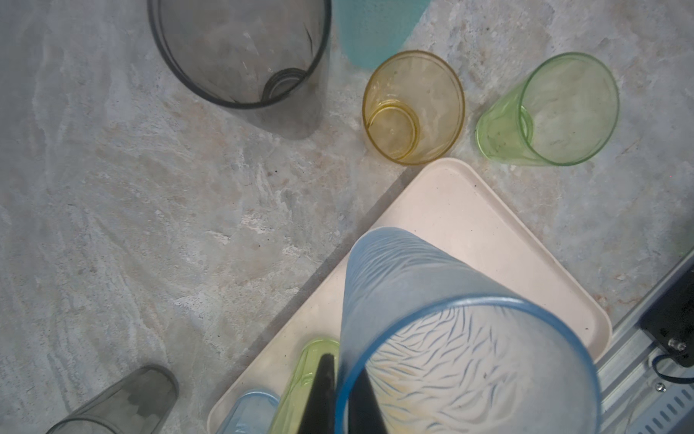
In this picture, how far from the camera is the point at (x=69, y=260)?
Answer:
26.6 cm
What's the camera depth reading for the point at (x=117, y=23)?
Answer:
24.7 cm
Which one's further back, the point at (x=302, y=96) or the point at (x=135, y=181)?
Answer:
the point at (x=135, y=181)
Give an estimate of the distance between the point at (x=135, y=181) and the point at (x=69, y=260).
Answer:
10.6 cm
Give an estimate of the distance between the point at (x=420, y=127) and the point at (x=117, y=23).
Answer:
30.6 cm
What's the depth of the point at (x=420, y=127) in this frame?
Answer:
25.5 cm
